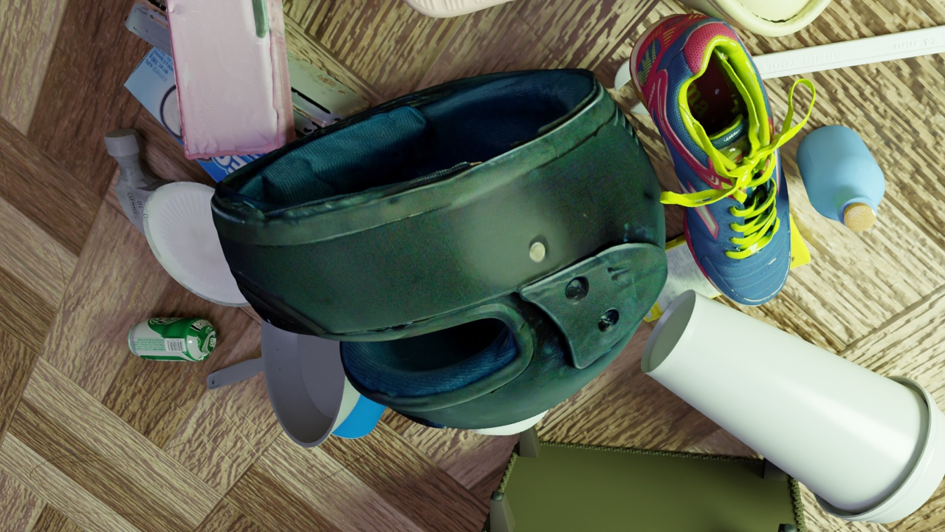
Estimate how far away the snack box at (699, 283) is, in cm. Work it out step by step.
Edges: (643, 318), (810, 255)
Actual size parallel to the image plane: about 15.6 cm
Size in pixels = sqrt((810 - 643)^2 + (318 - 255)^2) = 178 px
Focal length: about 680 px
Distance from the camera = focal length * actual size / size in pixels = 680 * 15.6 / 178 = 59.6 cm
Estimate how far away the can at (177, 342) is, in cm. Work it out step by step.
Edges: (127, 338), (216, 340)
Actual size parallel to the image plane: about 10.9 cm
Size in pixels = sqrt((216 - 127)^2 + (340 - 338)^2) = 89 px
Distance from the camera = focal length * actual size / size in pixels = 680 * 10.9 / 89 = 83.3 cm
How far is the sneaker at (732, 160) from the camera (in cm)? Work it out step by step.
Edges: (722, 20), (722, 294)
Actual size parallel to the image plane: about 19.3 cm
Size in pixels = 294 - 20 = 274 px
Distance from the camera = focal length * actual size / size in pixels = 680 * 19.3 / 274 = 47.9 cm
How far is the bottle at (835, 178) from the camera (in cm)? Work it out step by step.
Edges: (848, 128), (849, 229)
Actual size parallel to the image plane: about 7.2 cm
Size in pixels = sqrt((849 - 848)^2 + (229 - 128)^2) = 101 px
Distance from the camera = focal length * actual size / size in pixels = 680 * 7.2 / 101 = 48.5 cm
